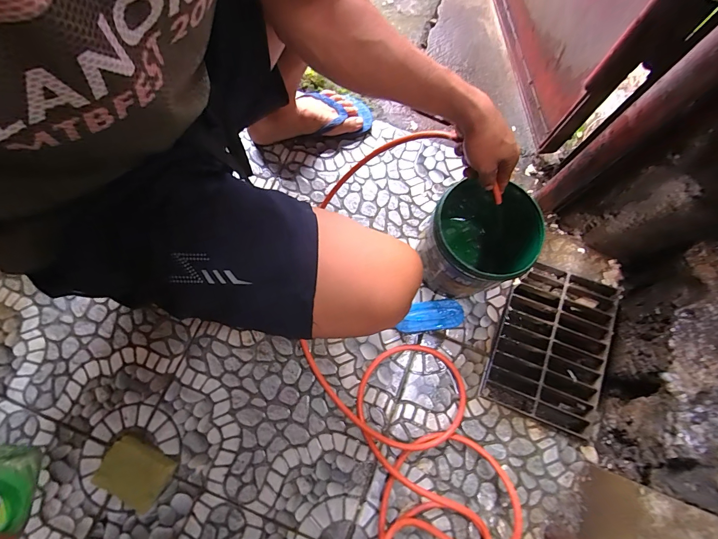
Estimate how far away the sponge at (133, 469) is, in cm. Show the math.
Edge pixels: (105, 452), (163, 490)
Physical size ≈ 11.5 cm
Size in pixels = √((163 - 105)² + (490 - 452)²) = 69 px
Focal length ≈ 350 px
Distance = focal length · physical size / size in pixels = 350 · 11.5 / 69 = 58.3 cm
